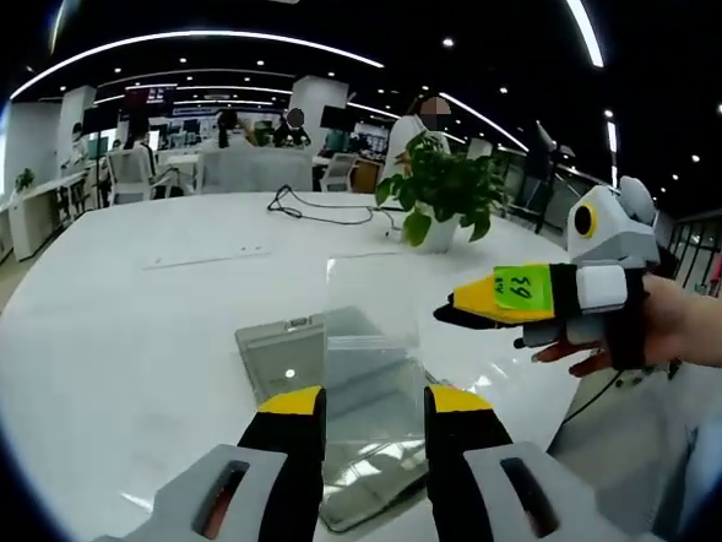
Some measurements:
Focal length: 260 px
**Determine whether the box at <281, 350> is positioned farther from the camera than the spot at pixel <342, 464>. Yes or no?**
Yes

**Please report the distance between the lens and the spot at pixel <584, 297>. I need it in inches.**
About 3.8in

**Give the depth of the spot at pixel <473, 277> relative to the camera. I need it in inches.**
About 23.3in

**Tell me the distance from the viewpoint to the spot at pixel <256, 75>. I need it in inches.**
About 166.2in

